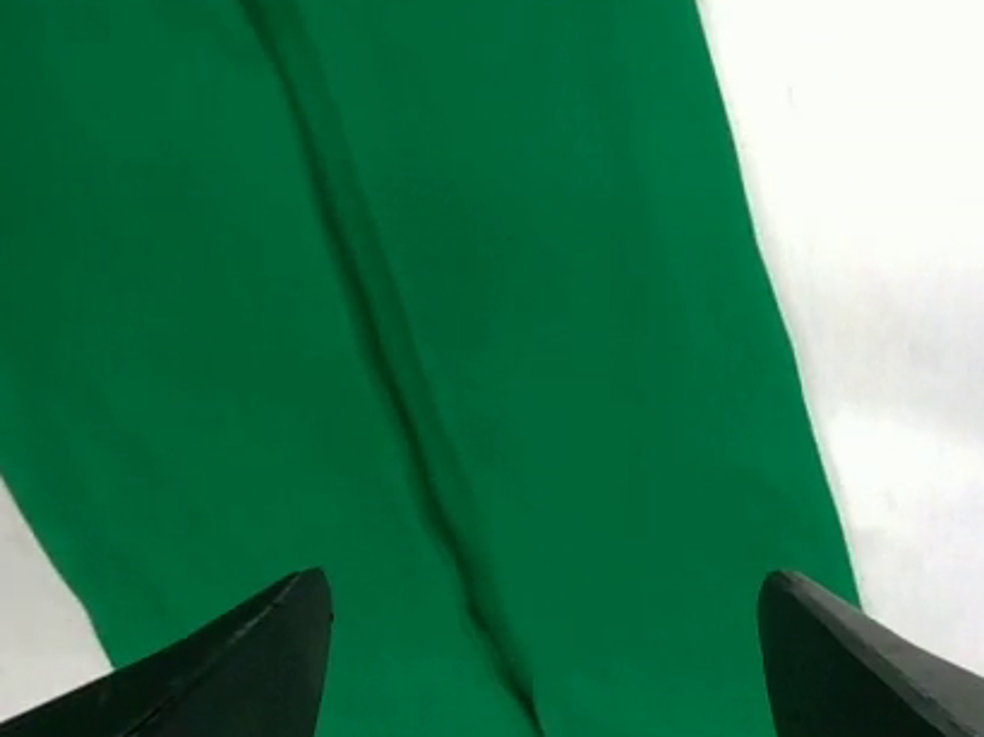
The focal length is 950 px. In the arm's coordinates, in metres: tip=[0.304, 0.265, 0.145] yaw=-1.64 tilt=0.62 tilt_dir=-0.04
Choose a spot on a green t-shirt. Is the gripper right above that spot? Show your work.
Green t-shirt: pixel (366, 346)
Going straight down, the gripper lands at: (556, 432)
Error right in the picture ≈ -0.054 m
Error up in the picture ≈ 0.024 m
Picture right, in the arm's axes = (cos(yaw), sin(yaw)) = (cos(-1.64), sin(-1.64)) = (-0.069, -0.998)
Picture up, in the arm's axes = (-sin(yaw), cos(yaw)) = (0.998, -0.069)
Move = error right × picture right + error up × picture up = -0.054 × (-0.069, -0.998) + 0.024 × (0.998, -0.069) = (0.028, 0.052) m
Goal = tip + move = (0.304, 0.265) + (0.028, 0.052) = (0.332, 0.317) m
Distance to move = √(0.028² + 0.052²) = 0.059 m
Lined up (within 0.02 m)? 0.059 ≥ 0.02, so no
